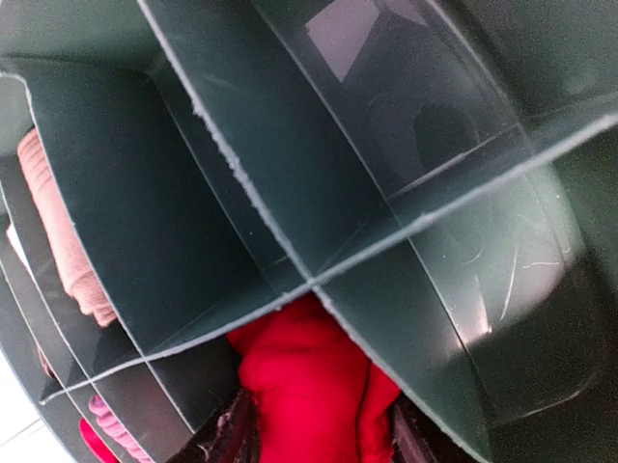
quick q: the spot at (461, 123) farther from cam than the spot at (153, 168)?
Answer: No
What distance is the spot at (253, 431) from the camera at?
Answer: Approximately 80 millimetres
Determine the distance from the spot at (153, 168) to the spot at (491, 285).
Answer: Approximately 133 millimetres
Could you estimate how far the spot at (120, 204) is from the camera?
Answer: Approximately 99 millimetres
